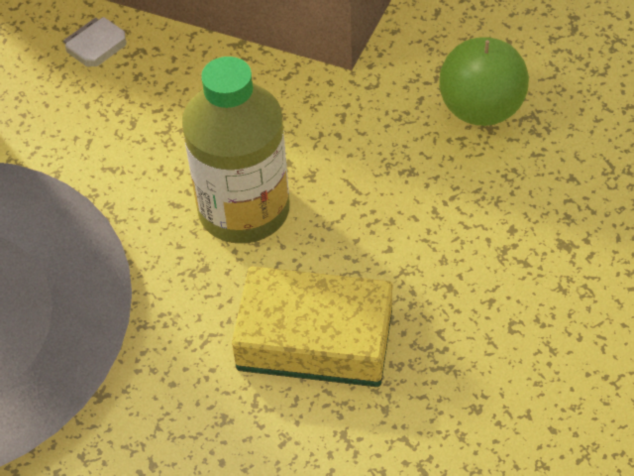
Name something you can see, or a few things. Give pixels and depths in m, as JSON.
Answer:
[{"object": "plug", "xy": [95, 42], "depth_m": 0.988}]

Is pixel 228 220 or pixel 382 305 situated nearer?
pixel 382 305

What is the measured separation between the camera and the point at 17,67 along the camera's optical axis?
3.246 feet

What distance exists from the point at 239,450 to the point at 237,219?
155 mm

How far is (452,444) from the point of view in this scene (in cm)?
79.1

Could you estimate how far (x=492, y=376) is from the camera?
2.683 ft

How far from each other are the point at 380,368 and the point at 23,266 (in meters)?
0.25

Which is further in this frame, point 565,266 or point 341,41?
point 341,41

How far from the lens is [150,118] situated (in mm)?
954

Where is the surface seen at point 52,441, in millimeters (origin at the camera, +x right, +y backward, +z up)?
(-158, -802, -122)

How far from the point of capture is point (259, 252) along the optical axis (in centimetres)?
88.0

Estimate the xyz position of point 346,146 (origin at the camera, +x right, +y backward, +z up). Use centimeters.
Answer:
(2.0, -93.2, 6.4)

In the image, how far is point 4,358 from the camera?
834mm

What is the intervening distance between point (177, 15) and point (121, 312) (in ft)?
0.90

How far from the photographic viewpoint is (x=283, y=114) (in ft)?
3.12

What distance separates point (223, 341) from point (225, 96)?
0.510 ft

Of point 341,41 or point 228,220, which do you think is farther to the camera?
point 341,41

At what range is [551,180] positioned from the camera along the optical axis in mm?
907
